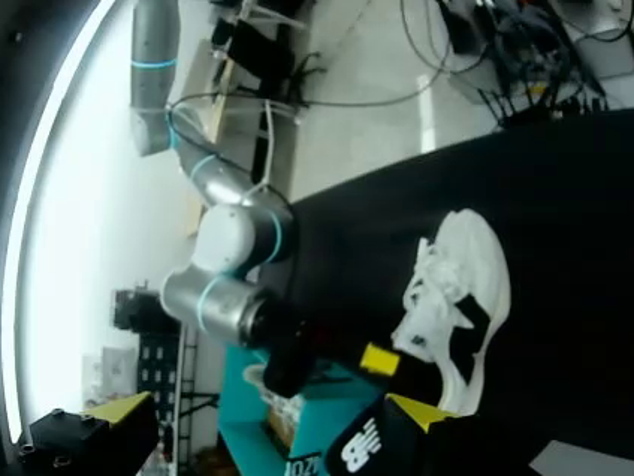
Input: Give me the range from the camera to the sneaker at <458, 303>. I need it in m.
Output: approx. 0.33 m
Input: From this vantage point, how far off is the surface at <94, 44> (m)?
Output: approx. 2.55 m
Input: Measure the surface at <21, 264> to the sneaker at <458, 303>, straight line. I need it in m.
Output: approx. 3.50 m
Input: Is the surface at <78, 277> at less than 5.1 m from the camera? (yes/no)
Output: yes
